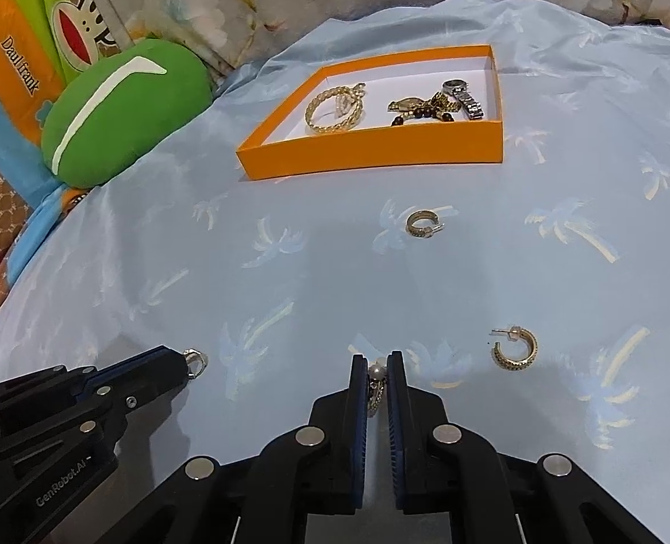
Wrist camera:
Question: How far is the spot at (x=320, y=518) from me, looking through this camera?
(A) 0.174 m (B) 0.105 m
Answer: (B)

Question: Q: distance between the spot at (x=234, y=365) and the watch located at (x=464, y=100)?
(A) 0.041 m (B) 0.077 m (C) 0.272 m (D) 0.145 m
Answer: (C)

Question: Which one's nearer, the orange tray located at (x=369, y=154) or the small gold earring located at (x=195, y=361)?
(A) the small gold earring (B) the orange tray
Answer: (A)

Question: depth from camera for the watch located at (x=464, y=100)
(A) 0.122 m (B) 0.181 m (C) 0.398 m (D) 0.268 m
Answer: (D)

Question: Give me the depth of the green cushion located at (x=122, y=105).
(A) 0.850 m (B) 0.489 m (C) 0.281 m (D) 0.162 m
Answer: (B)

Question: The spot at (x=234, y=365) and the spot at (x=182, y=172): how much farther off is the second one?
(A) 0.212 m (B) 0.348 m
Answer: (A)

